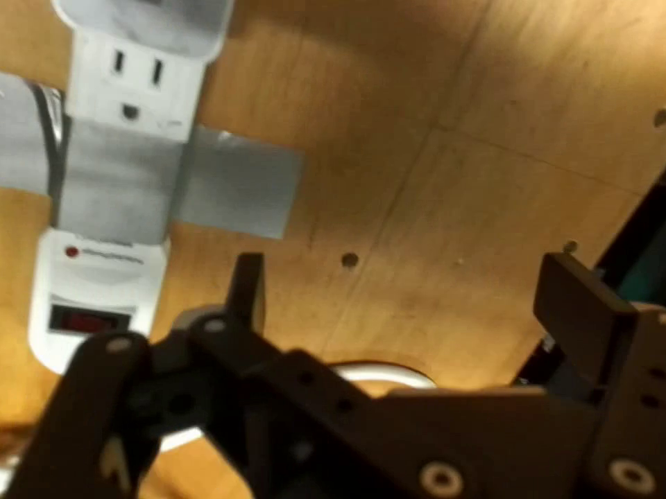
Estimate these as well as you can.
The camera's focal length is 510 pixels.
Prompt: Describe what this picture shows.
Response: A dark robot gripper is over a wooden surface, where a white power strip is held down with silver-grey tape.

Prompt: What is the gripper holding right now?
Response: Nothing that can be seen

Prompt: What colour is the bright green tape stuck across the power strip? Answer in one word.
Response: Grey

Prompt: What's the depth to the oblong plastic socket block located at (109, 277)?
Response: 0.210 metres.

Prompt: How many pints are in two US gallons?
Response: 16 pints

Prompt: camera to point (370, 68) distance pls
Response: 0.229 metres.

